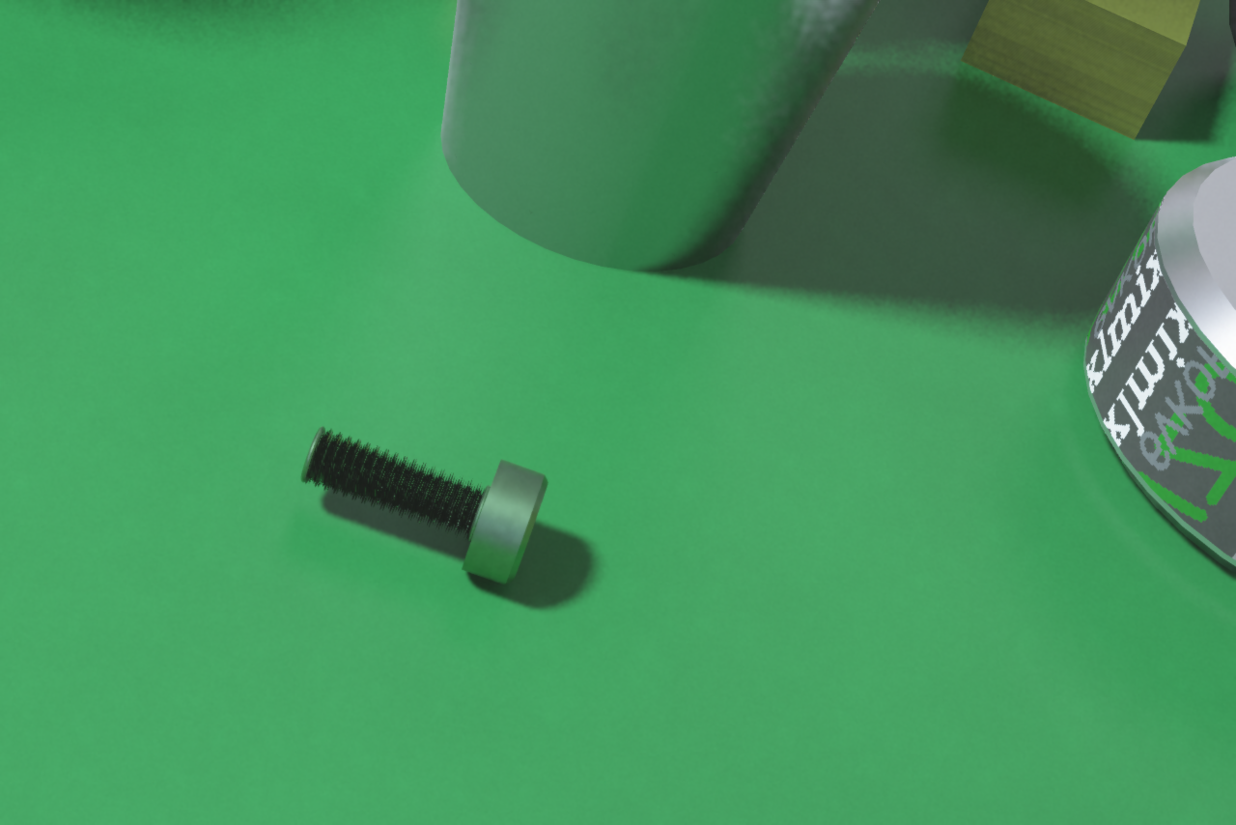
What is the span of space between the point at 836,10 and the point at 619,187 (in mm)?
43

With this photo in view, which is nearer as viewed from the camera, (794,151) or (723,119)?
(723,119)

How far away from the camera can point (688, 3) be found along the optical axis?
0.939 ft

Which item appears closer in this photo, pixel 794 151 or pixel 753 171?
pixel 753 171

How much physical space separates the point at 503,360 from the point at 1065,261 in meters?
0.12

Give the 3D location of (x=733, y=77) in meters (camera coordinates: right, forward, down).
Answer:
(0.017, 0.297, -0.048)

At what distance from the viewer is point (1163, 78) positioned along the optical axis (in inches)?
15.60

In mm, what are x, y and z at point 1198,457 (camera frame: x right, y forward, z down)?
(87, 307, 7)

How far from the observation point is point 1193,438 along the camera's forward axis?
30.7 centimetres

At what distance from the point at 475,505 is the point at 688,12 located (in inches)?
3.05

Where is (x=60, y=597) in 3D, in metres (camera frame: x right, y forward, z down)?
(-0.067, 0.246, 0.022)

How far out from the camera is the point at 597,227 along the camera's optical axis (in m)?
0.32

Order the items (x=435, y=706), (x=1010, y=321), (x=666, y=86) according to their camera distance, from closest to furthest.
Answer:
(x=435, y=706)
(x=666, y=86)
(x=1010, y=321)

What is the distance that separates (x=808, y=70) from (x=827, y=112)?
3.00 inches

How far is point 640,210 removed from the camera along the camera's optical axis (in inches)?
12.44

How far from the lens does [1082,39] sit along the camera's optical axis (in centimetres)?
39.7

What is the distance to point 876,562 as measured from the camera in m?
0.29

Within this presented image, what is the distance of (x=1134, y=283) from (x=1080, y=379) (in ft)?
0.07

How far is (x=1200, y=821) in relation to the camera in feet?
0.90

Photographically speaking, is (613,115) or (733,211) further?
(733,211)

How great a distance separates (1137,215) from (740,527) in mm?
135

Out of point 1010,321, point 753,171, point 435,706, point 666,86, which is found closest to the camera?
point 435,706

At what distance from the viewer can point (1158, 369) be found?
0.31 metres
